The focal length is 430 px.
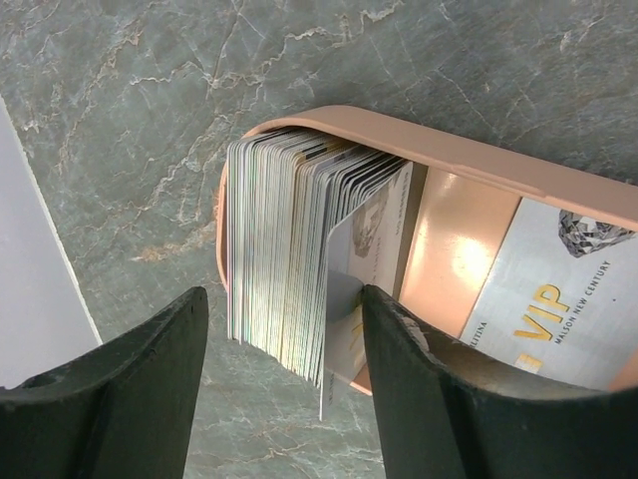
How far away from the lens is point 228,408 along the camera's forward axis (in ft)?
1.014

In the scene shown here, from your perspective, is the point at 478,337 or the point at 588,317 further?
the point at 478,337

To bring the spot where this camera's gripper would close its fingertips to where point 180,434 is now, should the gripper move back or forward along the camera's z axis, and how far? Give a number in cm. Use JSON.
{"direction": "back", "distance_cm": 4.2}

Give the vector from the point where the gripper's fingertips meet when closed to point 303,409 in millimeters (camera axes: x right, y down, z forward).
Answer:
(2, 87, 121)

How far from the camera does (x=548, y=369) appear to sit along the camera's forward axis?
0.582ft

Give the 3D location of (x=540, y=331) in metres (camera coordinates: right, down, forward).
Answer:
(0.086, 0.036, 0.173)

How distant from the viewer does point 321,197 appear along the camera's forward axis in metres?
0.130

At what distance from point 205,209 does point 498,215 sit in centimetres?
15.1

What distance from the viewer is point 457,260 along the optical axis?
7.02 inches

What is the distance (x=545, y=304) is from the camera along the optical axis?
0.168 meters

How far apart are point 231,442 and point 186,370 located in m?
0.247

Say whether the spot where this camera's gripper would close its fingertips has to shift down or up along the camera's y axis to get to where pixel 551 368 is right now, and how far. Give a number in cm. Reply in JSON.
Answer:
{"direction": "down", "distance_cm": 3.2}

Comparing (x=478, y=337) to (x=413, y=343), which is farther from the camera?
(x=478, y=337)

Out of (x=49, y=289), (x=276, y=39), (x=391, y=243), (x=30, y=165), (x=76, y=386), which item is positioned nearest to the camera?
(x=76, y=386)

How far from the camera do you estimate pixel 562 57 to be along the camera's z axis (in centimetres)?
14.1

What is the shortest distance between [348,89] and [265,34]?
0.044 metres

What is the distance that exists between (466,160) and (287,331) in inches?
3.18

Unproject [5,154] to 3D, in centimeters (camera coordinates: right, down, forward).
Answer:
(-24.5, -6.7, 31.8)

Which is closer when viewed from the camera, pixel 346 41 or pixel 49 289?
pixel 346 41

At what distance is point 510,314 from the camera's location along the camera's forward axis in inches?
6.93

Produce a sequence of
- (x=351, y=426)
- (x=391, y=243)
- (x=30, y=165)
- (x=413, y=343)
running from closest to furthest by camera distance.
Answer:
(x=413, y=343), (x=391, y=243), (x=351, y=426), (x=30, y=165)

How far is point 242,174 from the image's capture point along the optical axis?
140 millimetres

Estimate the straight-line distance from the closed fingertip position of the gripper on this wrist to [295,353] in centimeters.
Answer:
2.2

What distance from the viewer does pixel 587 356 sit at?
168 millimetres

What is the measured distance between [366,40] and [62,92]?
0.202 m

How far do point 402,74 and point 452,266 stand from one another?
0.078 metres

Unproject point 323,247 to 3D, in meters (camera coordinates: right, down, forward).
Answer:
(0.001, 0.003, 0.134)
